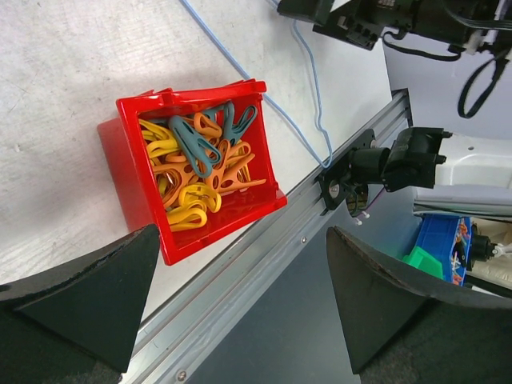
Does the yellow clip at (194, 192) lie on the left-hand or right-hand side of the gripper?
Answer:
left
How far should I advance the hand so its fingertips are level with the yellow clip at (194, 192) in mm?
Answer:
93
